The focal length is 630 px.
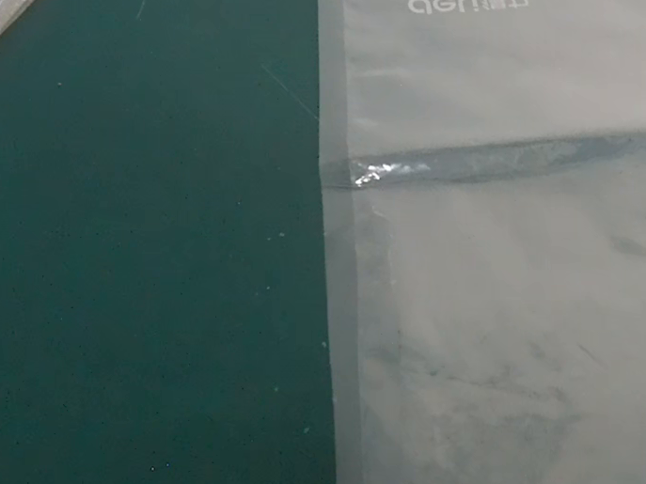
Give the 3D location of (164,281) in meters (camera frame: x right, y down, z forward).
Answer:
(-0.047, 0.012, 0.223)

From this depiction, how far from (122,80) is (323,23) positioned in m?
0.087

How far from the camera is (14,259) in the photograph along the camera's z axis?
24.3 centimetres

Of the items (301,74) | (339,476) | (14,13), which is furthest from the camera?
(14,13)

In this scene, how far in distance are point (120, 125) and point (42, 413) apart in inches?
4.60

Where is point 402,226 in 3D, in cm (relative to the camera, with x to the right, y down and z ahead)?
(2.8, -0.5, 21.3)

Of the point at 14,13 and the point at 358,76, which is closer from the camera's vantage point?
the point at 358,76

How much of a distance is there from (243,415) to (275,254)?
5.3 centimetres

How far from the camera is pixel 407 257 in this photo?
0.206 metres

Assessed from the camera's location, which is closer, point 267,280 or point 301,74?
point 267,280

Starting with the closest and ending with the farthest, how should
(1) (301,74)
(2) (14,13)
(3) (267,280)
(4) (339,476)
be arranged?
(4) (339,476) < (3) (267,280) < (1) (301,74) < (2) (14,13)

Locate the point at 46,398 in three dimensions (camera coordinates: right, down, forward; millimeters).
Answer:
(-74, 42, 205)

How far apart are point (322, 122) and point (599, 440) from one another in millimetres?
151

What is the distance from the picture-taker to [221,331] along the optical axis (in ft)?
0.678

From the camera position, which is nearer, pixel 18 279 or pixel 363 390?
pixel 363 390

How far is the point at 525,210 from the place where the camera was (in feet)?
0.672

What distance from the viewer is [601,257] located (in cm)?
18.7

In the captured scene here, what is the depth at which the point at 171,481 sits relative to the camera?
0.181 metres

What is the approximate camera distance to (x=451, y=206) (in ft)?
0.699

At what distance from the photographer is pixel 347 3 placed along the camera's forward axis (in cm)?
30.7

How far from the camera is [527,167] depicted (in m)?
0.215

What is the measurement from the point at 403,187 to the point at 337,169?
0.027 m

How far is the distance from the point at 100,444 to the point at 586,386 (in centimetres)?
13.5
